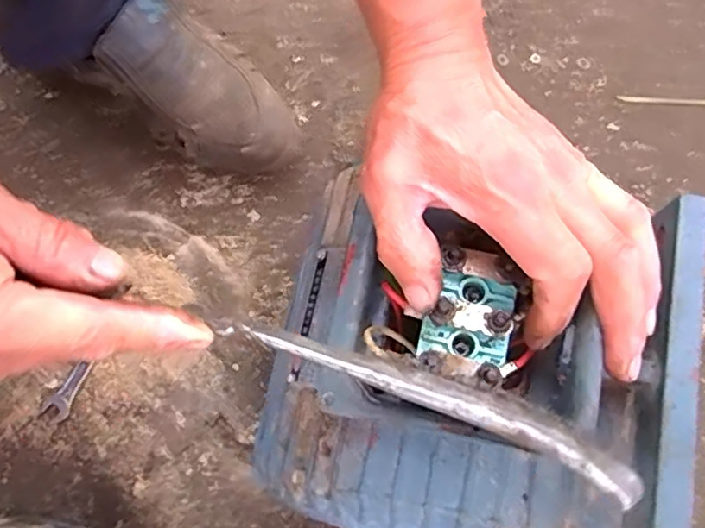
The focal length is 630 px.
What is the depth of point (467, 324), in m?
0.270
